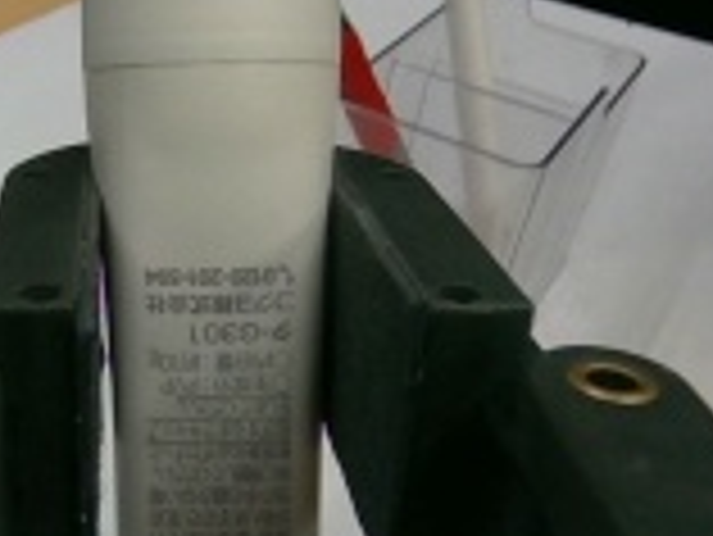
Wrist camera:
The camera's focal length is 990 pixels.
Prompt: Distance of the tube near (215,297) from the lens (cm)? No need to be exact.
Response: 8

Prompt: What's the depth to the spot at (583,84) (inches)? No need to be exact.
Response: 15

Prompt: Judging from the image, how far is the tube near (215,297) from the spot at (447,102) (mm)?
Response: 246

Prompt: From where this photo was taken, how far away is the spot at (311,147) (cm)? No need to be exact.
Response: 8

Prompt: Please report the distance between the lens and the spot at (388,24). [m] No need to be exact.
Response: 0.57

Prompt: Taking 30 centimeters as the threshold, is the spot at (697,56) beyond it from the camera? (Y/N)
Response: Y

